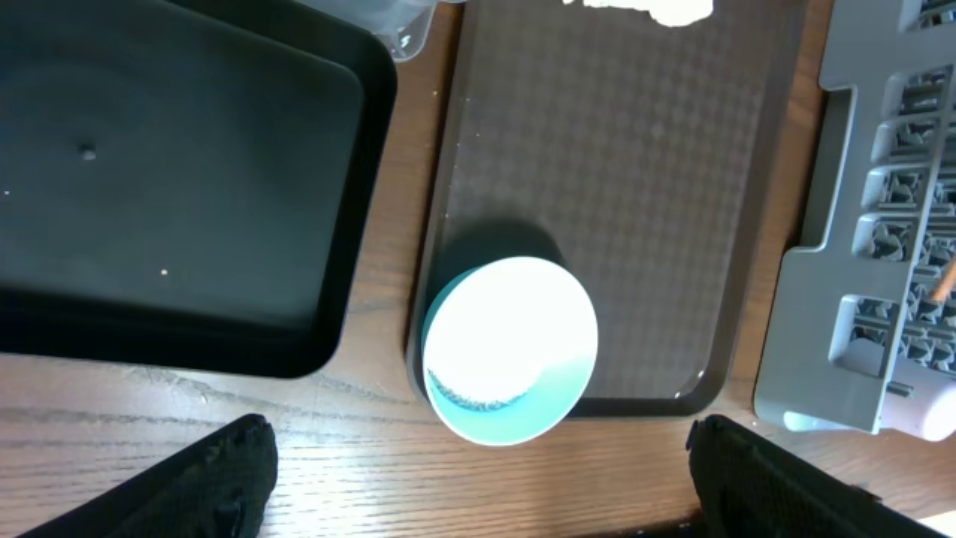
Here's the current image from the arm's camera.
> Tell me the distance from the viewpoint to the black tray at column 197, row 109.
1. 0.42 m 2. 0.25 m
2
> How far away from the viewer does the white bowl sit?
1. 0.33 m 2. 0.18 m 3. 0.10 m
1
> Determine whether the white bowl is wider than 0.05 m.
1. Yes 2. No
1
